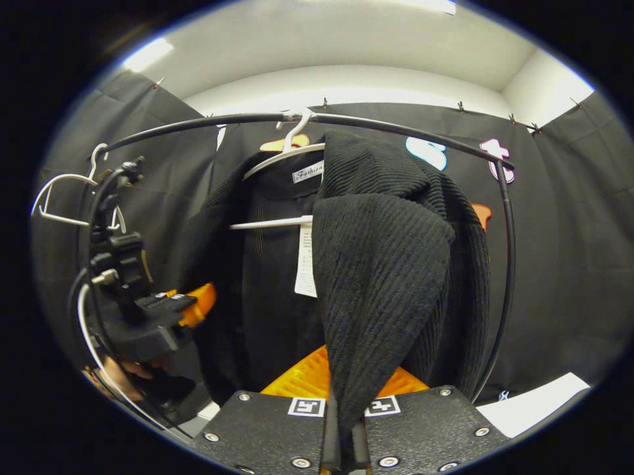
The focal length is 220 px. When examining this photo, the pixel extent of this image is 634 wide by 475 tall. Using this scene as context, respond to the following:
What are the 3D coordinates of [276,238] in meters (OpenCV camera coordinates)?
(-0.052, 0.001, 0.267)

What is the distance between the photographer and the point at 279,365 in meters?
0.247

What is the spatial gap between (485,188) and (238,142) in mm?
1436

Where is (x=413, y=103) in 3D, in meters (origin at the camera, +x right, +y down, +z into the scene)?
(0.582, -0.988, 0.990)

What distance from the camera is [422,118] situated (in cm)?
87.0

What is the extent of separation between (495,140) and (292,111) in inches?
45.34

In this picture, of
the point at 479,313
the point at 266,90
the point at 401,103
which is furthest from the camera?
the point at 266,90

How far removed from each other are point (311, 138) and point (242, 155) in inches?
17.45

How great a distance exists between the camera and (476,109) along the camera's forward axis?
84.1cm

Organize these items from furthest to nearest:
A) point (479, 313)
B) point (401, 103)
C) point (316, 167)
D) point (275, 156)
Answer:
point (401, 103), point (275, 156), point (316, 167), point (479, 313)

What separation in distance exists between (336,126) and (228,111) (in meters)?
1.056

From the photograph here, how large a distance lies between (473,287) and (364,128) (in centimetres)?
109.7

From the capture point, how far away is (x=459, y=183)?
775 mm

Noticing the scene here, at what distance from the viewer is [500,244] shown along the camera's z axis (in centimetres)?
67.0

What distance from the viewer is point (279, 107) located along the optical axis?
1253mm

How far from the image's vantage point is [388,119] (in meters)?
0.926

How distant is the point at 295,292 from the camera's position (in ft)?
0.806

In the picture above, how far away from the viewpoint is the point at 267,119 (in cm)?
27.7

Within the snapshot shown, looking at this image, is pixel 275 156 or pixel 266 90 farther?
pixel 266 90

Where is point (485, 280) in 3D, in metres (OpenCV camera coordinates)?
(0.117, 0.034, 0.111)

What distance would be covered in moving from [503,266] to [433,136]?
790 mm

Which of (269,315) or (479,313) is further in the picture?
(269,315)

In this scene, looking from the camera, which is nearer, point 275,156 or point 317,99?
point 275,156
